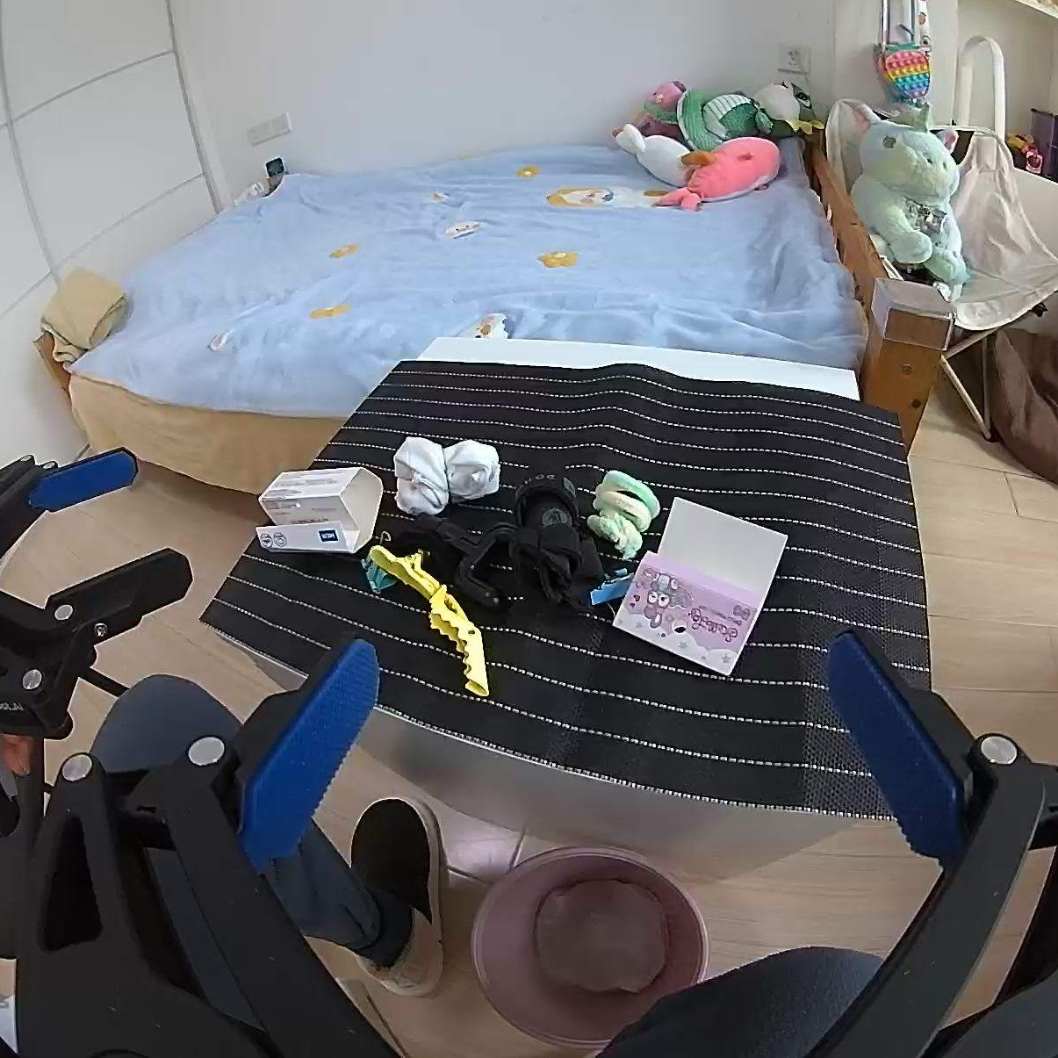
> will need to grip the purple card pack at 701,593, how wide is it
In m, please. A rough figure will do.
That'd be about 0.06 m.
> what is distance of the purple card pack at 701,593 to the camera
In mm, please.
I'd estimate 254 mm.
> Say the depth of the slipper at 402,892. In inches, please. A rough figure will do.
About 18 in.
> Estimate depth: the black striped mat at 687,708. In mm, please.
About 234 mm from the camera.
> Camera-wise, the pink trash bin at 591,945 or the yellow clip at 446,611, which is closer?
The yellow clip is closer.
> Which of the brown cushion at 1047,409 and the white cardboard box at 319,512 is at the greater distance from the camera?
It would be the brown cushion.
